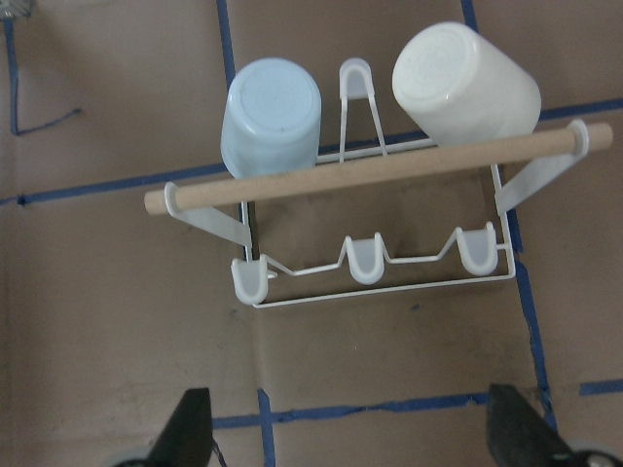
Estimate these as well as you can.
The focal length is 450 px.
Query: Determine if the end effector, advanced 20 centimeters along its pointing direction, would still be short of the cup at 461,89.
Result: no
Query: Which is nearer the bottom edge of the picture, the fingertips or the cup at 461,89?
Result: the fingertips
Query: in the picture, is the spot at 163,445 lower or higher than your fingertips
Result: lower
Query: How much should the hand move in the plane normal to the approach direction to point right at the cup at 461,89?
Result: right: 0.074 meters, up: 0.129 meters
